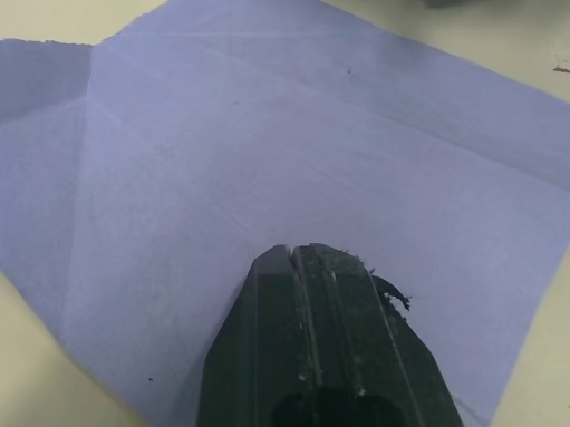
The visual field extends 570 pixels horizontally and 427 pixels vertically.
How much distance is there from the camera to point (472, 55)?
15.2 centimetres

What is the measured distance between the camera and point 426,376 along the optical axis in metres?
0.06

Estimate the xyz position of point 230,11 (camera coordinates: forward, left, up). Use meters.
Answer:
(0.158, 0.020, 0.073)

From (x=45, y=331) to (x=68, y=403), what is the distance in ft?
0.05

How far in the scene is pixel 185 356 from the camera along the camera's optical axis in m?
0.08

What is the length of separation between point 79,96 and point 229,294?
0.239 ft

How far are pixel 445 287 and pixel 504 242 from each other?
2.1 centimetres

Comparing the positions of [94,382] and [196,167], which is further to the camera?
[196,167]

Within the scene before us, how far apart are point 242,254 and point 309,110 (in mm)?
53

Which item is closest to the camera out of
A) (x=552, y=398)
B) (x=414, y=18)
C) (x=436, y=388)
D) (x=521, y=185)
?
(x=436, y=388)

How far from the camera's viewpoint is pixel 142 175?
0.364 ft

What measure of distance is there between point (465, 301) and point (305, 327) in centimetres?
5.0

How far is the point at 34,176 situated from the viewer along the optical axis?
10.5 centimetres

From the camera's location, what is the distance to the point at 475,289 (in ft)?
0.32

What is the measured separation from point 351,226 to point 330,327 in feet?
0.16

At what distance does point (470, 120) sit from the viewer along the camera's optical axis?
0.13 metres

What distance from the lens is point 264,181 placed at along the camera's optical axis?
115 mm

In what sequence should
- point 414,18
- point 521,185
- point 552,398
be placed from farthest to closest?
point 414,18 → point 521,185 → point 552,398

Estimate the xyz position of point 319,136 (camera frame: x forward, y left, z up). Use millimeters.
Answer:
(125, -10, 22)

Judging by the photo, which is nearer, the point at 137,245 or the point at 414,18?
the point at 137,245

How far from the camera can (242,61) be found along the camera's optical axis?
13.8 centimetres

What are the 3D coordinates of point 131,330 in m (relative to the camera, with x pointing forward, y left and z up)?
(0.087, 0.031, -0.024)
